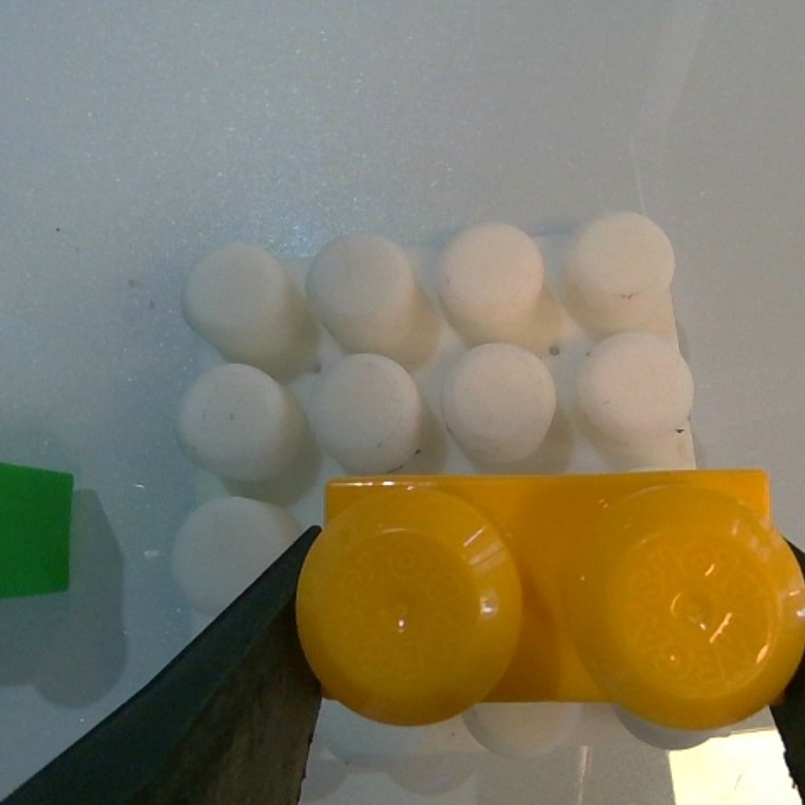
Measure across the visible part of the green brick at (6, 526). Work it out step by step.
True span: about 3.0 cm
Opposite edges: (6, 463), (6, 598)
Span in the image = 598 - 463 = 135 px
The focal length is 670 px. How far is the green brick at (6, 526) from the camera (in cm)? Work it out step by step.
Distance = focal length * true span / span in the image = 670 * 3.0 / 135 = 14.9 cm
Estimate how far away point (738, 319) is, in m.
0.182
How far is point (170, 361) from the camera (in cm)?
18.7
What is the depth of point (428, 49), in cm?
20.9
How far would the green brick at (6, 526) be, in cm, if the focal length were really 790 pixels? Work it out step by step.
Distance = focal length * true span / span in the image = 790 * 3.0 / 135 = 17.6 cm
